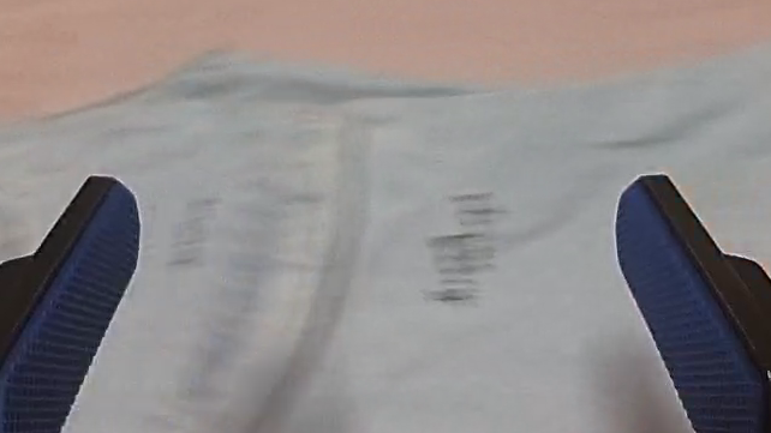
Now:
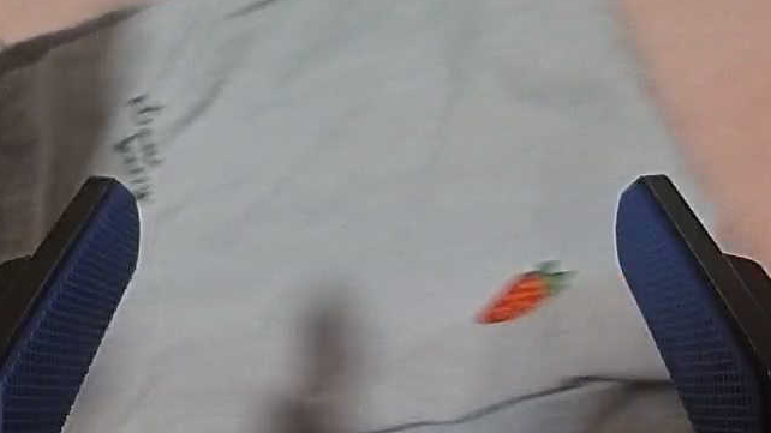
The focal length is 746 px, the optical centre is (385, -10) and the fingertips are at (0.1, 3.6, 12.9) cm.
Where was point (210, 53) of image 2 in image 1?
[566, 175]
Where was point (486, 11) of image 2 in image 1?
out of view
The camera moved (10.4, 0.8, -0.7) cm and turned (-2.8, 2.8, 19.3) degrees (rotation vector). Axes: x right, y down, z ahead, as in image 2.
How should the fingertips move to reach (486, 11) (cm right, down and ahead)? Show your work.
In image 1: out of view, so can't triangulate
Depth by eye ≈ 20.7 cm
Right of the camera = (x - centre x) × depth / focal length = (486 - 385) × 20.7 / 746 = 2.8 cm
Down from the camera = (y - centre y) × depth / focal length = (11 - (-10)) × 20.7 / 746 = 0.6 cm
Offset = (right, down, depth) - fingertips = (2.8, 0.6, 20.7) - (0.1, 3.6, 12.9) = (2.7, -3.0, 7.8) cm
Would closing now pinch that exact spot? no
